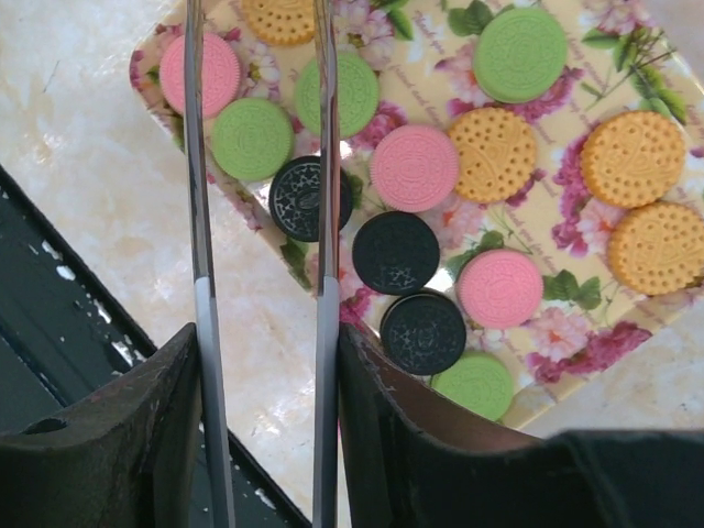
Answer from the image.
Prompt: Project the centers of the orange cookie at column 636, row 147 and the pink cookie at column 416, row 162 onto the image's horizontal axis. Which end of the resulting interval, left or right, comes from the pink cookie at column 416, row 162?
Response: Left

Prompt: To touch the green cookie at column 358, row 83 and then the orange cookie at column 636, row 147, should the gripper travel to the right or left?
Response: Right

